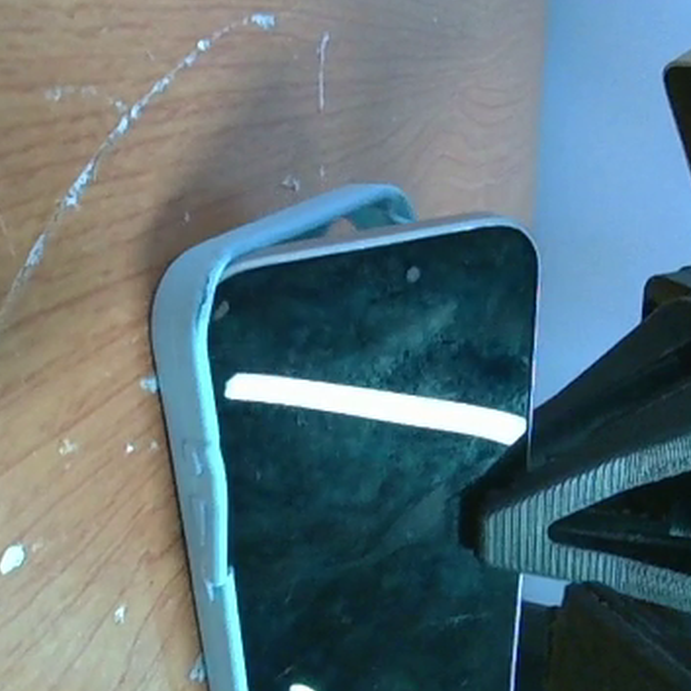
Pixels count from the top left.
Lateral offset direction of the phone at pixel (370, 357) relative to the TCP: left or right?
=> Right
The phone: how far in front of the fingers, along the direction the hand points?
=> About 6.0 cm
